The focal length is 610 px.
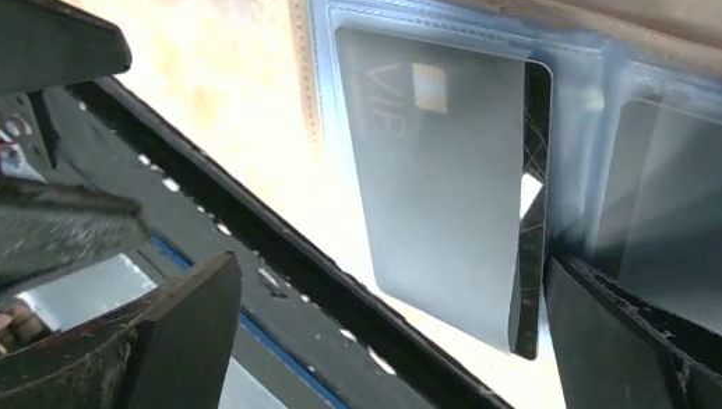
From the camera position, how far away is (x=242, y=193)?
0.835ft

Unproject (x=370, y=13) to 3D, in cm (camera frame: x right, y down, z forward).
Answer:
(0.2, -4.3, 13.6)

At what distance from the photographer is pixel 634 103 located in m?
0.108

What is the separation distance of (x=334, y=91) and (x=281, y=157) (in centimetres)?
5.6

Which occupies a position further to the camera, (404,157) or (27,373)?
(404,157)

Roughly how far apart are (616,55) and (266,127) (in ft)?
0.414

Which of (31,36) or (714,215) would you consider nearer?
(714,215)

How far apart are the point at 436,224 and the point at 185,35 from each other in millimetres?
110

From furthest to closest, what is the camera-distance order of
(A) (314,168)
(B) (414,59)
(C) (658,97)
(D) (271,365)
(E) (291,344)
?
1. (D) (271,365)
2. (E) (291,344)
3. (A) (314,168)
4. (B) (414,59)
5. (C) (658,97)

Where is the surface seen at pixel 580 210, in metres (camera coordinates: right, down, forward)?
(0.047, 0.001, 0.127)

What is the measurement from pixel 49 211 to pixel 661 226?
0.396 ft

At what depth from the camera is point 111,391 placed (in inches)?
3.38

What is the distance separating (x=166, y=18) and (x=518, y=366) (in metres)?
0.162

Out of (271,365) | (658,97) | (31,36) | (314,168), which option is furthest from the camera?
(271,365)

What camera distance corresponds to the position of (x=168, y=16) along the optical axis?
204 millimetres

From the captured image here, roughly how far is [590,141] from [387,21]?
0.052m

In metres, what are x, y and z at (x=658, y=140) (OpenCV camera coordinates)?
(0.056, -0.012, 0.108)

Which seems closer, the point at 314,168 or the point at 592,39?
the point at 592,39

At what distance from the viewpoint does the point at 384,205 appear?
0.551ft

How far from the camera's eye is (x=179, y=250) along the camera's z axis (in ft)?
1.071

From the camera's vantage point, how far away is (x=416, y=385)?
9.59 inches

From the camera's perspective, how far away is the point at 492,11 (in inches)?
4.59

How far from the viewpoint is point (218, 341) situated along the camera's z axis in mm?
134
